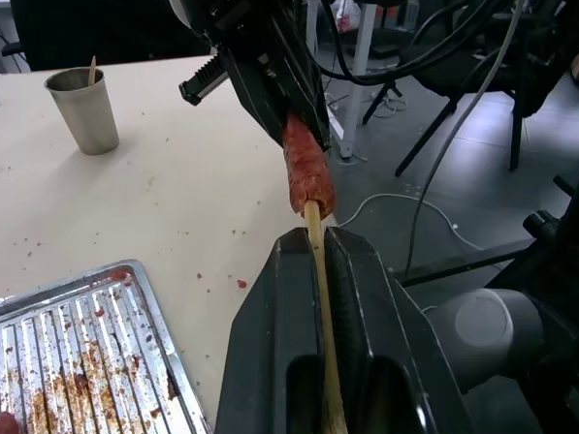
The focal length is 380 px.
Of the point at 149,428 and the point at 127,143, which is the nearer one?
the point at 149,428

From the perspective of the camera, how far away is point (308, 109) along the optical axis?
18.0cm

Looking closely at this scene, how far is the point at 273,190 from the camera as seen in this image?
15.63 inches

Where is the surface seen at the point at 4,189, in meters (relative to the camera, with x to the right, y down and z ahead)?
(-0.306, -0.030, 0.401)

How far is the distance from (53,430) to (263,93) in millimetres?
230

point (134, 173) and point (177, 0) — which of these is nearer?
point (177, 0)

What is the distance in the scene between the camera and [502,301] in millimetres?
389

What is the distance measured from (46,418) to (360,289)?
0.252 meters

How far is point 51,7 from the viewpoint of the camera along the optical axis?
0.846 m

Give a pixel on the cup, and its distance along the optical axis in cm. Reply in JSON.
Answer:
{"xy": [83, 112], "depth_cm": 41.3}

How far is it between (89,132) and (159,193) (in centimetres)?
12.2

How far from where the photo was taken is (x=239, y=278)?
0.310 meters

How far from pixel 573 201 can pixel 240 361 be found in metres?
0.579

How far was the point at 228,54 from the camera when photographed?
0.192 metres

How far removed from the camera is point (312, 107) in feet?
0.592

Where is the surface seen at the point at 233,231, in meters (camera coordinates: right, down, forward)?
(-0.053, 0.013, 0.353)

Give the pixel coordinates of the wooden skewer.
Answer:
[316, 235]

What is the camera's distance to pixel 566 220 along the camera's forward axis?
1.675 feet

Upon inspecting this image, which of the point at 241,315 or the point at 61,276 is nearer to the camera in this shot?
the point at 241,315
